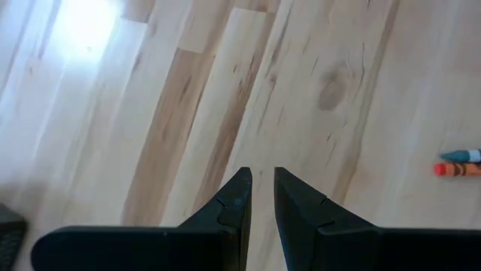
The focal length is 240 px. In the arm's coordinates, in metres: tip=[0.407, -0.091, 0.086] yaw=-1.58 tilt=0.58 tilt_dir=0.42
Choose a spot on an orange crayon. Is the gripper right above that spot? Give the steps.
Orange crayon: pixel (448, 169)
Where the gripper would land: (285, 180)
Gap right in the image ~ 0.110 m
Gap up in the image ~ 0.006 m
Image right, in the arm's axes = (cos(yaw), sin(yaw)) = (cos(-1.58), sin(-1.58)) = (-0.009, -1.000)
Image up, in the arm's axes = (-sin(yaw), cos(yaw)) = (1.000, -0.009)
Move = gap right * image right + gap up * image up = 0.110 * (-0.009, -1.000) + 0.006 * (1.000, -0.009) = (0.005, -0.110) m
Goal = tip + move = (0.407, -0.091) + (0.005, -0.110) = (0.412, -0.201) m
Distance to move = sqrt(0.005**2 + (-0.110)**2) = 0.110 m
Lined up (within 0.02 m)? 0.110 >= 0.02, so no
